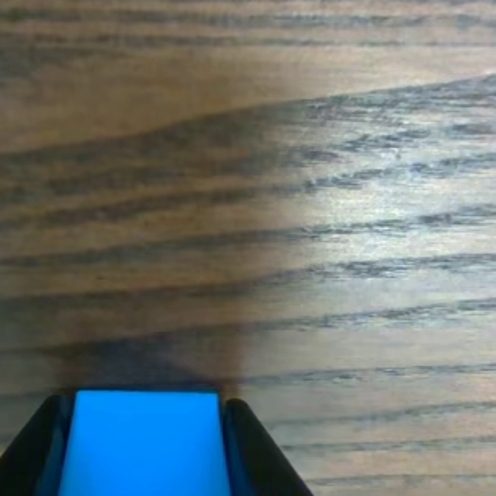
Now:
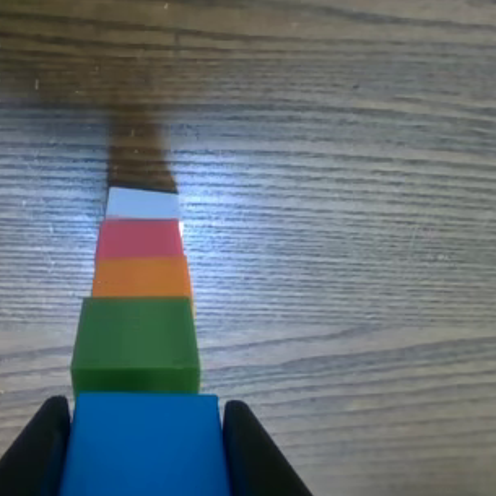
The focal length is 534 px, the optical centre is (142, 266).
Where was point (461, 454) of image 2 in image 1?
[375, 470]
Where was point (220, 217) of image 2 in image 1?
out of view
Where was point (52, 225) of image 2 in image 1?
out of view
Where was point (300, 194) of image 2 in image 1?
out of view
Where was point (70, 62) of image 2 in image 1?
out of view
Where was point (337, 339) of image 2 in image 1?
out of view
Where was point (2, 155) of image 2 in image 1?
out of view
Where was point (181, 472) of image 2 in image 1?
on the gripper
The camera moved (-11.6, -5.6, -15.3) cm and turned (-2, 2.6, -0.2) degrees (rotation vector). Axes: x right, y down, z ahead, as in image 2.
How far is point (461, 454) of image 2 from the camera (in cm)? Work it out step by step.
In image 1: (375, 470)
Lens distortion: small
With the camera's turn undone = (375, 470) rotated by (2, -2.6, 0.2) degrees = (343, 446)
Disparity in x = 343 − 461 = -118 px
Pixels from centre = 343 − 142 = 201 px
Depth = (focal length × move right − pixels from centre × move ahead) ÷ disparity = (534 × (-11.6) − 201 × (-15.3)) ÷ (-118) = (-6194.4 − (-3075.3)) ÷ (-118) = -3119.1 ÷ (-118) = 26.4 cm
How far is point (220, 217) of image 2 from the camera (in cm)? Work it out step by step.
In image 1: out of view, so can't triangulate
Estimated depth ≈ 20.0 cm
